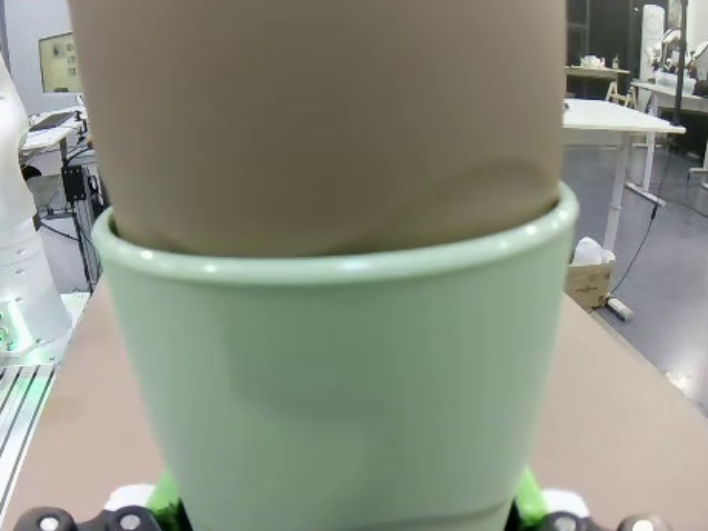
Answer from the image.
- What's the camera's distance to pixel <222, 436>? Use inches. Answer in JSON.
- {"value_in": 3.0}
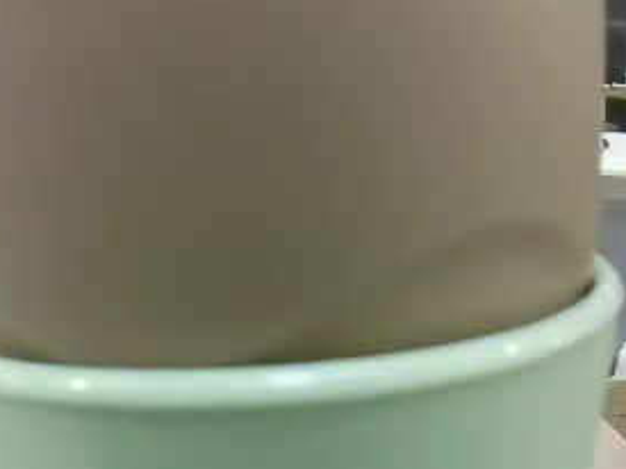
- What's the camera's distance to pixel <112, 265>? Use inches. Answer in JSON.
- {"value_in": 2.5}
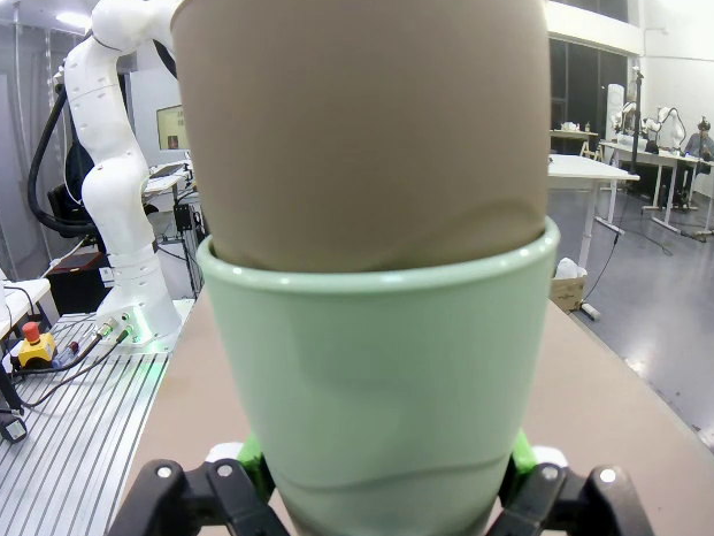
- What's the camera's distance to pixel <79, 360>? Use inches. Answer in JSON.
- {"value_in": 28.0}
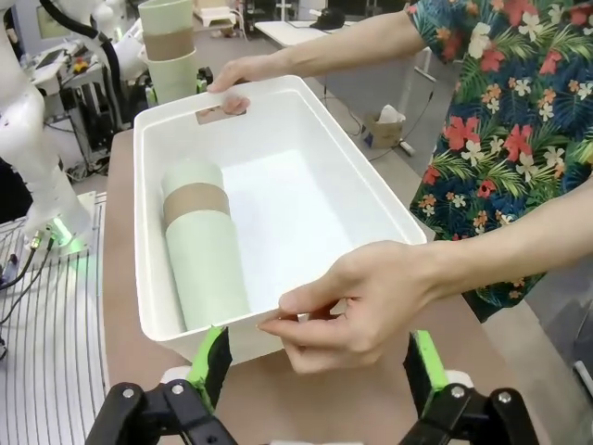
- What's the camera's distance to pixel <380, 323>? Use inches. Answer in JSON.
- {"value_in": 8.6}
